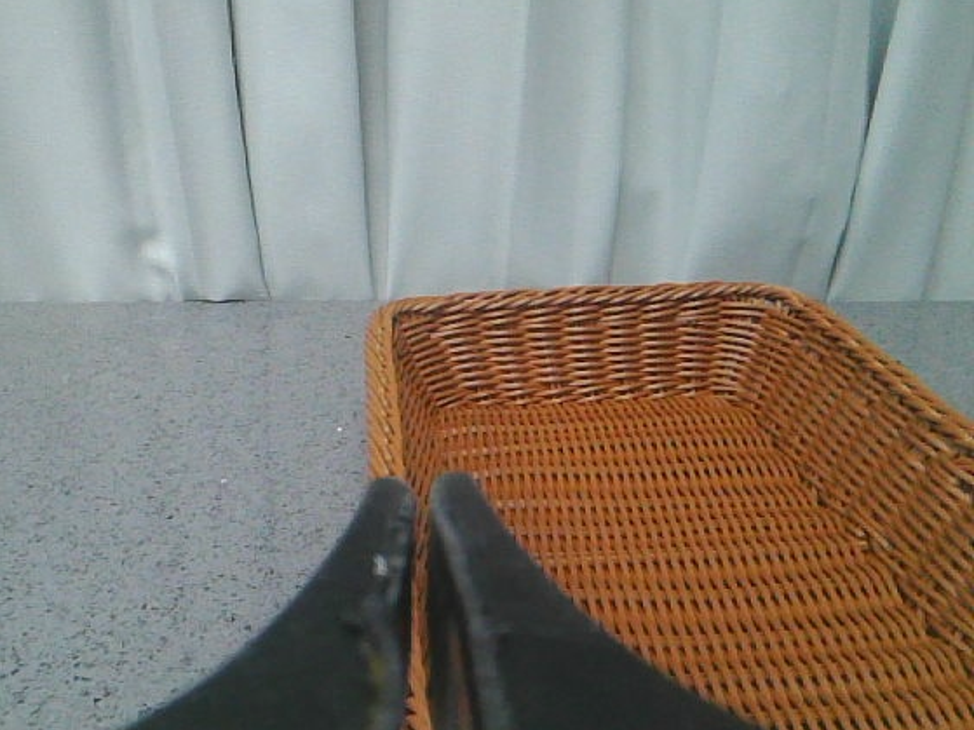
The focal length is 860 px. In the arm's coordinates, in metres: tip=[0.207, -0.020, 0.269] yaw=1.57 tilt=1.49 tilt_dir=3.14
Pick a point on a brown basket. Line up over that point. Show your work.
Brown basket: at (739, 483)
Going straight down, the gripper lands: below the picture
Error right in the picture: about 0.160 m
Error up in the picture: about 0.242 m
Picture right, in the arm's axes = (cos(yaw), sin(yaw)) = (cos(1.57), sin(1.57)) = (0.001, 1.000)
Picture up, in the arm's axes = (-sin(yaw), cos(yaw)) = (-1.000, 0.001)
Move = error right * picture right + error up * picture up = 0.160 * (0.001, 1.000) + 0.242 * (-1.000, 0.001) = (-0.242, 0.160) m
Target = tip + move = (0.207, -0.020) + (-0.242, 0.160) = (-0.035, 0.140) m
Length of the move = sqrt((-0.242)^2 + 0.160^2) = 0.290 m
Lined up before the move (within 0.02 m)? 0.290 >= 0.02, so no
